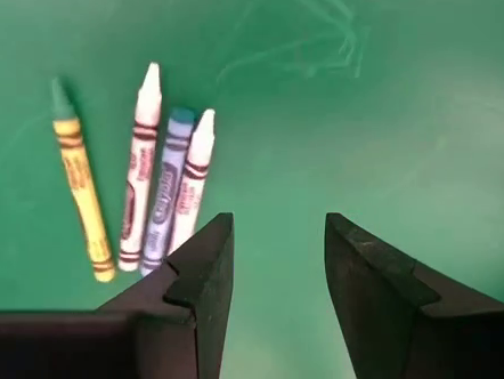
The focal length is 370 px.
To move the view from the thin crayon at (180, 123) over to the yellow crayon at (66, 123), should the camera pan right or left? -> left
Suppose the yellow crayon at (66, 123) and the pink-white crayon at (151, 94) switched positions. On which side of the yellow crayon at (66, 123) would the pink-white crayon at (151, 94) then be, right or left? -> left
